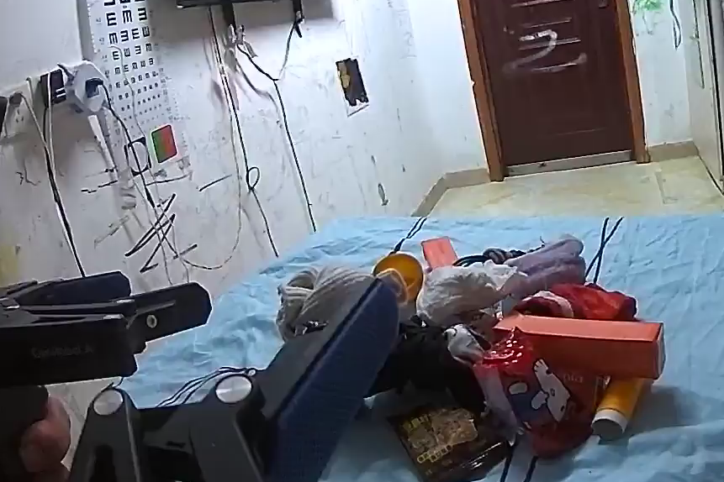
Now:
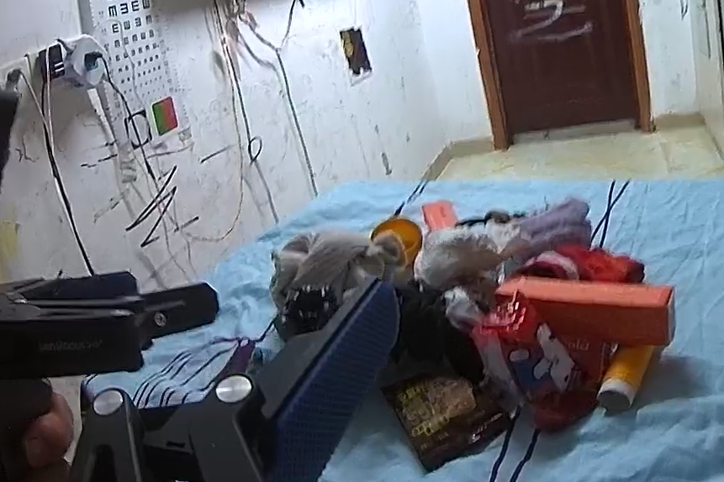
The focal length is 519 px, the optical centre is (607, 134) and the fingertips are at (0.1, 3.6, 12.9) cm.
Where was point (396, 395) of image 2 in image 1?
[402, 424]
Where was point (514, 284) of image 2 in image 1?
[512, 320]
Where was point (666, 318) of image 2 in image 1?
[656, 352]
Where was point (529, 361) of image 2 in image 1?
[528, 393]
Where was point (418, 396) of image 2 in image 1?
[422, 426]
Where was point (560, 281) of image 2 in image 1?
[556, 318]
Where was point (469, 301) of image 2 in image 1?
[470, 336]
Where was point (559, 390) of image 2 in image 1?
[556, 420]
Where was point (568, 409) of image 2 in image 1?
[565, 437]
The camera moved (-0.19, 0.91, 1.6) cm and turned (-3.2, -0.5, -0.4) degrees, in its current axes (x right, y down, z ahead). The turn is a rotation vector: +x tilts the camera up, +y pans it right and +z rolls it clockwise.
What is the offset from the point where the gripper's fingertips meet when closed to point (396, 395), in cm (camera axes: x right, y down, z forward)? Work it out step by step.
In image 1: (402, 424)
Lens distortion: too large to triangulate
Depth ~ 22.0 cm
Right of the camera ~ -10.6 cm
Down from the camera ~ 13.1 cm
Offset = (right, down, depth) - fingertips = (-10.6, 13.1, 22.0) - (0.1, 3.6, 12.9) = (-10.7, 9.5, 9.1) cm
Would the fingertips close on that exact spot? no
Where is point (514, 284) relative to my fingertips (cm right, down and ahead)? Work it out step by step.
In image 1: (512, 320)
Lens distortion: small
Without the rotation = (512, 320) rotated by (3.2, 0.5, 0.4) degrees = (517, 287)
Shift in x = 517 - 514 = 3 px, too small to triangulate
Depth ~ 25.3 cm
Right of the camera ~ -4.7 cm
Down from the camera ~ 7.6 cm
Offset = (right, down, depth) - fingertips = (-4.7, 7.6, 25.3) - (0.1, 3.6, 12.9) = (-4.8, 4.0, 12.4) cm
Would the fingertips close on that exact spot? no
